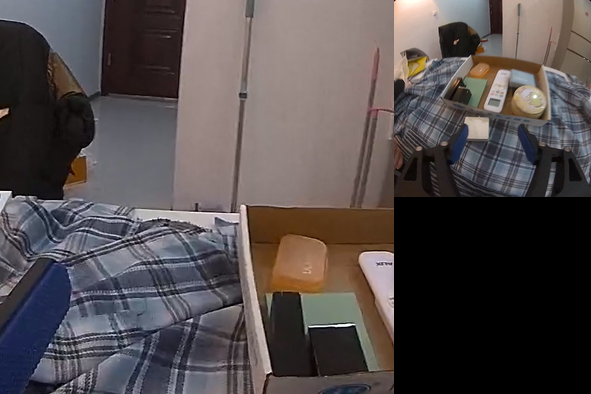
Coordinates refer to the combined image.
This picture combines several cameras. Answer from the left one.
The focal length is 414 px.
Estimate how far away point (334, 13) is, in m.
1.633
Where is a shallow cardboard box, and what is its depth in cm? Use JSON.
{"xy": [385, 221], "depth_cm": 37.3}
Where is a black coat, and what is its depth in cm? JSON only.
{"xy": [2, 104], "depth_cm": 120.4}
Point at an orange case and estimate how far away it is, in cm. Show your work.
Pixel: (301, 262)
Endpoints: (274, 261), (327, 269)
Size in pixels = sqrt((327 - 274)**2 + (269 - 261)**2) = 54 px
True size ~ 4.3 cm
Distance from the camera = focal length * true size / size in pixels = 414 * 4.3 / 54 = 33.0 cm
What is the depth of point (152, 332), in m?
0.241
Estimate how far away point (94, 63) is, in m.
4.076
